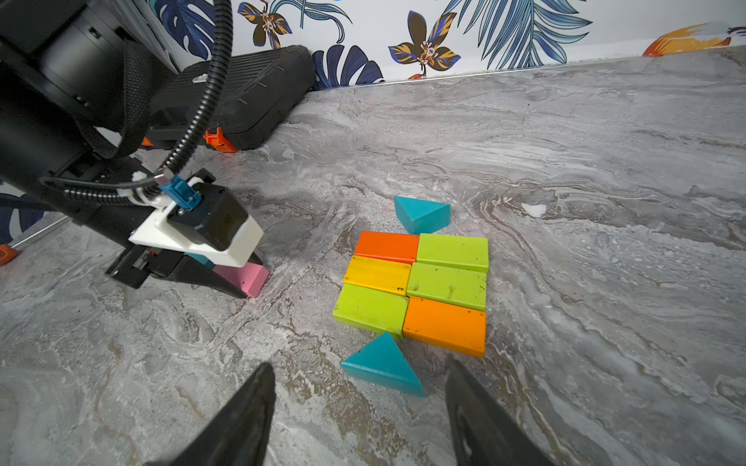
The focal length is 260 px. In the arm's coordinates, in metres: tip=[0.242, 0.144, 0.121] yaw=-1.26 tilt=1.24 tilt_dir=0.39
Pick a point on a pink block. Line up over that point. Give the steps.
Pink block: at (250, 275)
Where the gripper would land: (398, 432)
Offset right in the picture ≈ -0.141 m
Offset up in the picture ≈ 0.125 m
Picture right, in the arm's axes = (cos(yaw), sin(yaw)) = (cos(-1.26), sin(-1.26)) = (0.306, -0.952)
Picture up, in the arm's axes = (-sin(yaw), cos(yaw)) = (0.952, 0.306)
Move = offset right · picture right + offset up · picture up = -0.141 · (0.306, -0.952) + 0.125 · (0.952, 0.306) = (0.076, 0.172) m
Target = tip + move = (0.242, 0.144) + (0.076, 0.172) = (0.318, 0.316) m
Distance to move = √(0.076² + 0.172²) = 0.188 m
Lined up before moving (within 0.02 m)? 0.188 ≥ 0.02, so no
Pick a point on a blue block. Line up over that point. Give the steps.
Blue block: at (423, 216)
Where the gripper would land: (398, 432)
Offset right in the picture ≈ 0.042 m
Offset up in the picture ≈ 0.154 m
Picture right, in the arm's axes = (cos(yaw), sin(yaw)) = (cos(-1.26), sin(-1.26)) = (0.306, -0.952)
Picture up, in the arm's axes = (-sin(yaw), cos(yaw)) = (0.952, 0.306)
Move = offset right · picture right + offset up · picture up = 0.042 · (0.306, -0.952) + 0.154 · (0.952, 0.306) = (0.159, 0.007) m
Target = tip + move = (0.242, 0.144) + (0.159, 0.007) = (0.401, 0.151) m
Distance to move = √(0.159² + 0.007²) = 0.159 m
Lined up before moving (within 0.02 m)? 0.159 ≥ 0.02, so no
